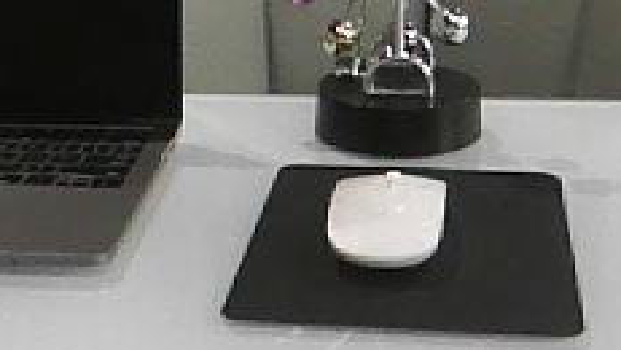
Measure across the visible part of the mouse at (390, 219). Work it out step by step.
Real size ≈ 5.7 cm
Endpoints: (329, 219), (444, 219)
Size in the image = 444 - 329 = 115 px
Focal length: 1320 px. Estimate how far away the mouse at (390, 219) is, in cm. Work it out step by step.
Depth = focal length · real size / size in the image = 1320 · 5.7 / 115 = 65.4 cm
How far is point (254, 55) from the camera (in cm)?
105.1
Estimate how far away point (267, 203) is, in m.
0.733
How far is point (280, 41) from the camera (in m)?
1.067
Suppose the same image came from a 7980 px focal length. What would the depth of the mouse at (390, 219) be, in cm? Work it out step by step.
Depth = focal length · real size / size in the image = 7980 · 5.7 / 115 = 395.5 cm
